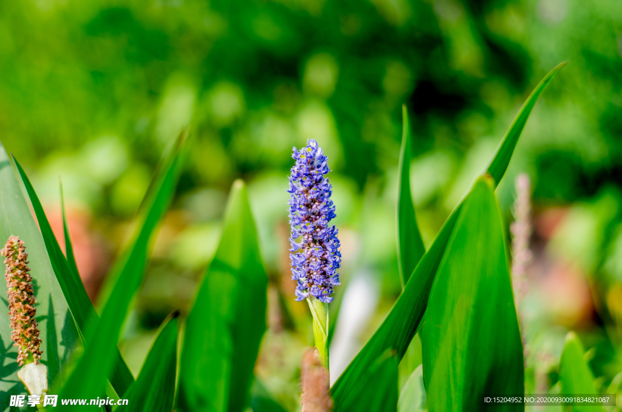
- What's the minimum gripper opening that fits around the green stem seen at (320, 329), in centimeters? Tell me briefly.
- Looks like 1.0 cm.
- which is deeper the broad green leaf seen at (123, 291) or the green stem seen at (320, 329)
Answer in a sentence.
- The green stem is further.
